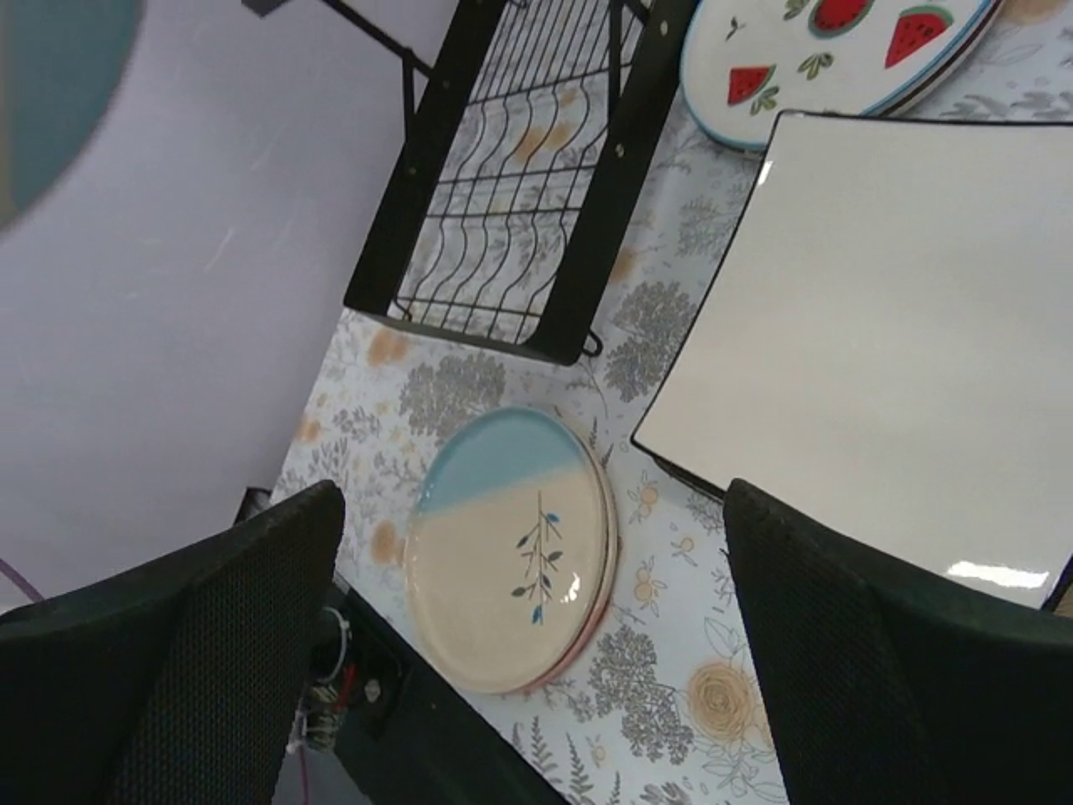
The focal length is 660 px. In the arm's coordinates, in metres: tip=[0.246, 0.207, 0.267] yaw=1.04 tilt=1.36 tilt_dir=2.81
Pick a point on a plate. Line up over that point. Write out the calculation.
Plate: at (758, 57)
Going straight down, the gripper lands at: (891, 601)
Error right in the image ~ -0.003 m
Error up in the image ~ 0.354 m
Image right, in the arm's axes = (cos(yaw), sin(yaw)) = (cos(1.04), sin(1.04)) = (0.506, 0.862)
Image up, in the arm's axes = (-sin(yaw), cos(yaw)) = (-0.862, 0.506)
Move = error right * image right + error up * image up = -0.003 * (0.506, 0.862) + 0.354 * (-0.862, 0.506) = (-0.307, 0.177) m
Goal = tip + move = (0.246, 0.207) + (-0.307, 0.177) = (-0.061, 0.384) m
Distance to move = sqrt((-0.307)**2 + 0.177**2) = 0.354 m
Lined up before moving (within 0.02 m)? 0.354 >= 0.02, so no
